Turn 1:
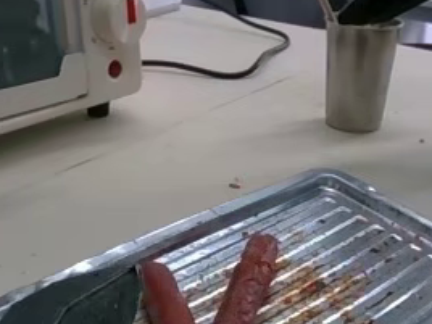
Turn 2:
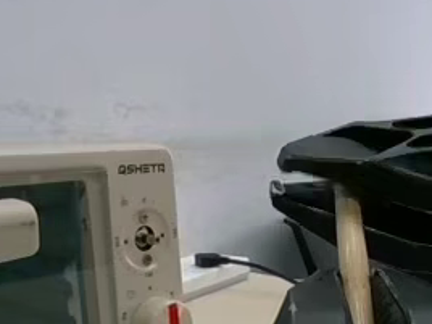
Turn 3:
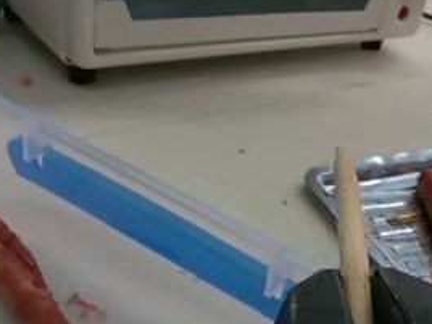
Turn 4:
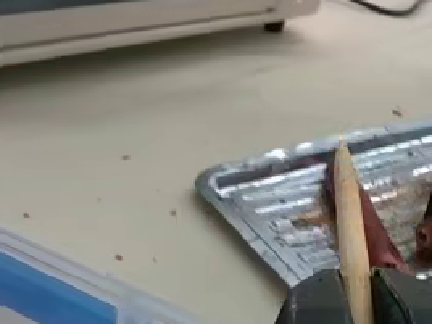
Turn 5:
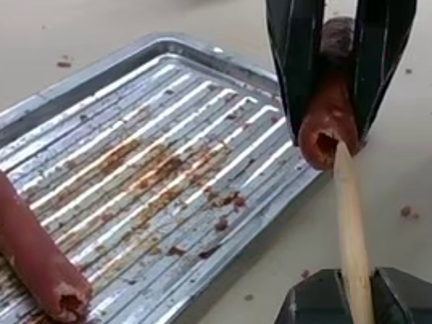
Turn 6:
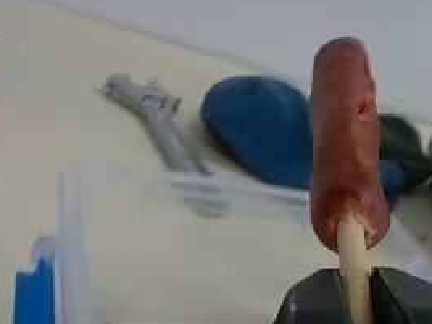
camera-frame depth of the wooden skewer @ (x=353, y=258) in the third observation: 10.0 cm
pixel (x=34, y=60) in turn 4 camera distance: 44.5 cm
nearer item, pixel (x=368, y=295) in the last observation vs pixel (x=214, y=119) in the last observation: pixel (x=368, y=295) in the last observation
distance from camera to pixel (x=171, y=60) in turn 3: 49.8 cm
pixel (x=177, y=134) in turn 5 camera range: 31.3 cm
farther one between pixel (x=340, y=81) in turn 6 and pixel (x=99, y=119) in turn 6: pixel (x=99, y=119) in turn 6
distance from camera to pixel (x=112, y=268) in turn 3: 27.4 cm
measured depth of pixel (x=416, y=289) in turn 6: 7.9 cm
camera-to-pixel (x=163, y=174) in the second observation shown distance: 40.0 cm
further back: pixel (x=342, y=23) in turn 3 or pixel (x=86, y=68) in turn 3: pixel (x=342, y=23) in turn 3
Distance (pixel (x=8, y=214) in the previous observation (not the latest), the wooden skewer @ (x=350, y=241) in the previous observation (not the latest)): 17.4 cm
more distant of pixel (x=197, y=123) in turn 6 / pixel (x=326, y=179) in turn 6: pixel (x=197, y=123) in turn 6
